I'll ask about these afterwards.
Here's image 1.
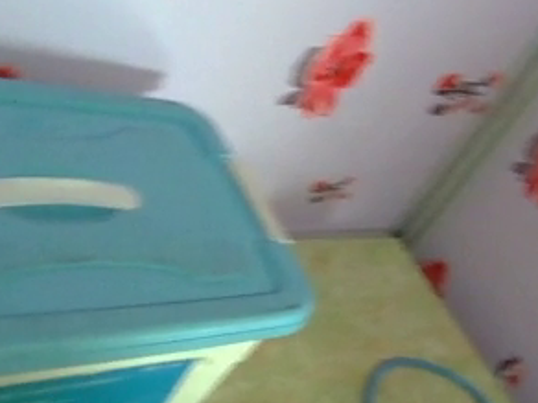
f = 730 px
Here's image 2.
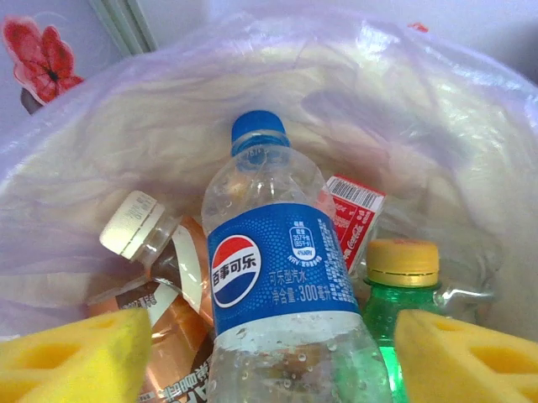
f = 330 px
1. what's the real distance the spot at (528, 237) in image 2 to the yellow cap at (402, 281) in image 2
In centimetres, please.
5.0 cm
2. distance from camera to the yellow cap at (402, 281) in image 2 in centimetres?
13.2 cm
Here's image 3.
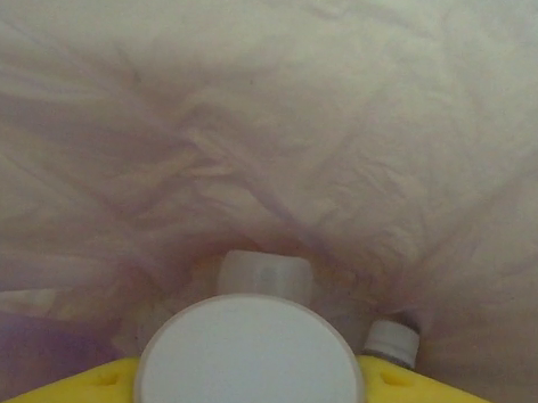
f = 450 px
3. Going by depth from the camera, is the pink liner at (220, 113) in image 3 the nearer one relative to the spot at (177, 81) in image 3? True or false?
False
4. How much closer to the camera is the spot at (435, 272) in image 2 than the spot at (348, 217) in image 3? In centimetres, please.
7.7 cm
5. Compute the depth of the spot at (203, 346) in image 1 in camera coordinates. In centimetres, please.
46.0 cm
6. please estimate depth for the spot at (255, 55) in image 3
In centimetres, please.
11.6 cm
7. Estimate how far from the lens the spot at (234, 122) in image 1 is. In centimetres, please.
73.9 cm
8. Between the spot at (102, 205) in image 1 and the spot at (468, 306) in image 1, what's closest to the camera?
The spot at (102, 205) in image 1
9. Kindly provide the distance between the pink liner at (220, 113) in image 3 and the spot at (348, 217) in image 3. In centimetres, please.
9.9 cm
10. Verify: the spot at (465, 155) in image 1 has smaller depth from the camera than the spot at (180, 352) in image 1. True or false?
False
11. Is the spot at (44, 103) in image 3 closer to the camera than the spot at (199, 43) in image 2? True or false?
True
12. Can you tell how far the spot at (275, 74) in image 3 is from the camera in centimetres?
12.5 cm
